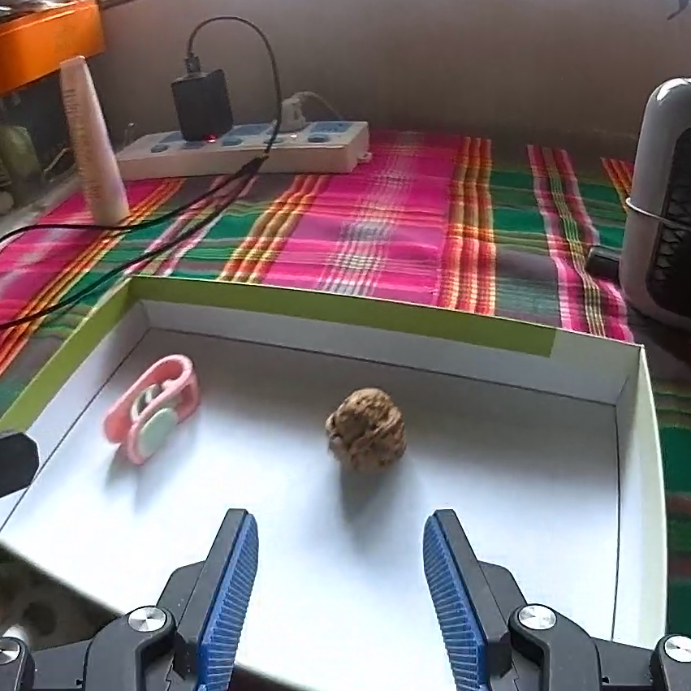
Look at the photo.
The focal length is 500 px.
Suppose a hand passes sideways just in front of the lens, blocking the brown walnut earlier than the charger. From which side, left or right, did it enter?
=> Right
Which way should a wrist camera swing, left or right, to re-center its view from the brown walnut to the charger?
=> Left
Plotting raw top-origin pixel (x, y) centers on a standard y-up chart, which point sits nearer the chart's bottom, the charger or the brown walnut?
=> The charger
In a depth visualization where nearer surfaces are drawn brighter, which would appear darker, the brown walnut or the charger?
=> The charger
With pixel rows counted downward from the top edge, which has the smaller row number, the charger or the brown walnut?
=> The charger
Suppose you skip the charger except when it is farther from the camera than the brown walnut. Do you skip the charger?
=> No
